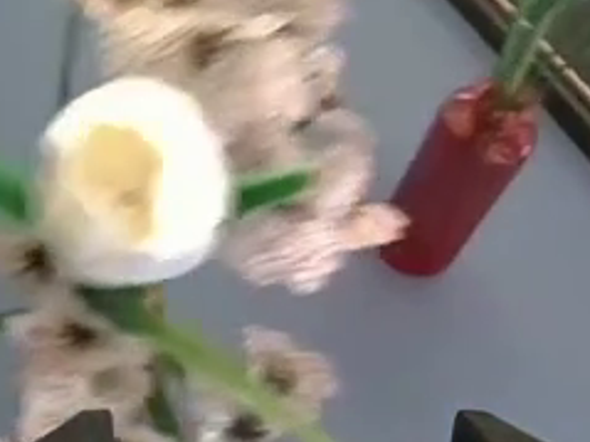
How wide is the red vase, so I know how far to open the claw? 1.9 inches
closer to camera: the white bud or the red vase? the white bud
